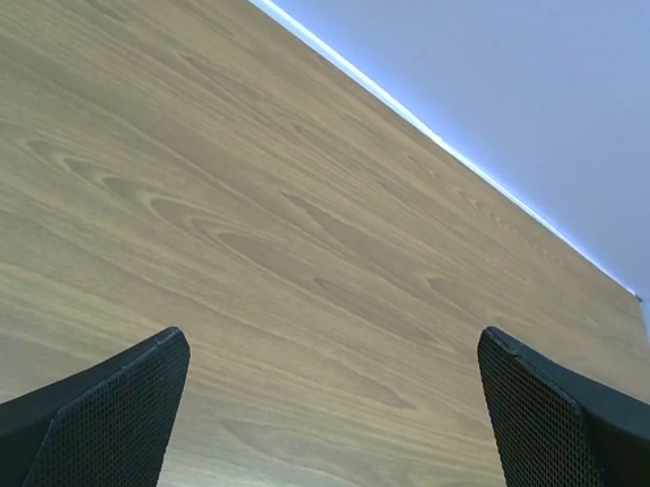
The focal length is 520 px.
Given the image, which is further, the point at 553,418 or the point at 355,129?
the point at 355,129

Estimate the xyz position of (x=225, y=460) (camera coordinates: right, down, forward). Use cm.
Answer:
(-6.7, 14.6, 33.9)

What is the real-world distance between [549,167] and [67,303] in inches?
26.06

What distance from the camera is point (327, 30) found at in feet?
2.090

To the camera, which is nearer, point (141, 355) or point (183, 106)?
point (141, 355)

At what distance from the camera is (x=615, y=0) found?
55.3cm

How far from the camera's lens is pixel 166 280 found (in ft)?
1.231

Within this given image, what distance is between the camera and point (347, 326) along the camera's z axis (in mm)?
459

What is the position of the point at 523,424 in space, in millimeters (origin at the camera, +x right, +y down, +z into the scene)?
(44, 40, 109)

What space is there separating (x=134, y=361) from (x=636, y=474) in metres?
0.101

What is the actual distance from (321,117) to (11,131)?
30.7cm

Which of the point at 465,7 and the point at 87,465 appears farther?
the point at 465,7

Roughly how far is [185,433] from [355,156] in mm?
355

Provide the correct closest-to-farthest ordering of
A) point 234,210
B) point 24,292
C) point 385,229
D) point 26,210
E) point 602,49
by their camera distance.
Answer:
point 24,292 → point 26,210 → point 234,210 → point 385,229 → point 602,49

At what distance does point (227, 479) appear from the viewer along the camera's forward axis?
334mm

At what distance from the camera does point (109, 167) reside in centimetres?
39.1

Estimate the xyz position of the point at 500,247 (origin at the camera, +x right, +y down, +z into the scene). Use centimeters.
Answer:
(24.0, 0.6, 69.0)

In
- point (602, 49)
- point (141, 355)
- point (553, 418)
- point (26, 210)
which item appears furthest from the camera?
point (602, 49)

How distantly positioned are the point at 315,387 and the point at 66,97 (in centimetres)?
29.0

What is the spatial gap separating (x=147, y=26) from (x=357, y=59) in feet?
0.890

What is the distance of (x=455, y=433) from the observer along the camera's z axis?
0.478m

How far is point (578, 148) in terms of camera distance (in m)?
0.710

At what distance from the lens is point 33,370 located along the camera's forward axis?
299 mm
